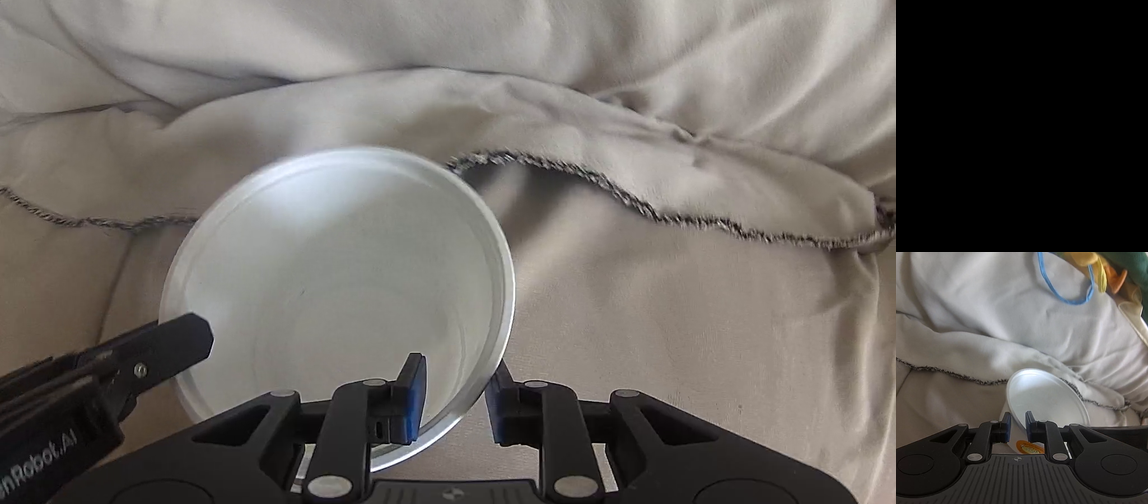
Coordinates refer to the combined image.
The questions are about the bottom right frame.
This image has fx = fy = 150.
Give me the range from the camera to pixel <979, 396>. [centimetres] Approximately 24.9 cm.
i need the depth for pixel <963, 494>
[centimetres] Approximately 3.6 cm.
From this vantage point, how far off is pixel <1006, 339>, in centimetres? Approximately 34.4 cm.
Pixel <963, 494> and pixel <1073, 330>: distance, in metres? Approximately 0.373 m.
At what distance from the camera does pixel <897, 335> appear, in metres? Approximately 0.226 m.
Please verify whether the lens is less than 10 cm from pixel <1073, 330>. No.
